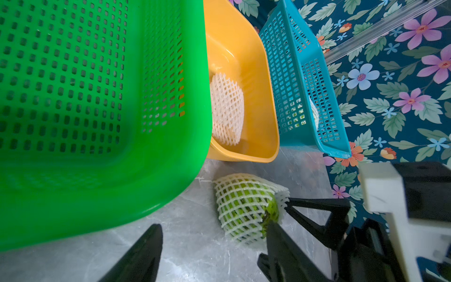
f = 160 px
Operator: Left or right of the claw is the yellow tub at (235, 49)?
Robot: right
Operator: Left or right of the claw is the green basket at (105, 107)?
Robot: left
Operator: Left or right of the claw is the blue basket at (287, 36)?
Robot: right
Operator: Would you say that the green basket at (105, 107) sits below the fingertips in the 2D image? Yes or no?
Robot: no
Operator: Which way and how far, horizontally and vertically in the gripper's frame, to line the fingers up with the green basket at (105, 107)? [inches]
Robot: 4.5 in left / 1.8 in up
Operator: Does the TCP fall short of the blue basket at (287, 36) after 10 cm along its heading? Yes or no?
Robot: yes
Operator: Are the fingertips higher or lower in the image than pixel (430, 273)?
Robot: higher
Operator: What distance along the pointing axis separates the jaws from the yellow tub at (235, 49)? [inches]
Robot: 12.1 in
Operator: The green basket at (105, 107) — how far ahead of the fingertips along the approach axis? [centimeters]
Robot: 9.6 cm
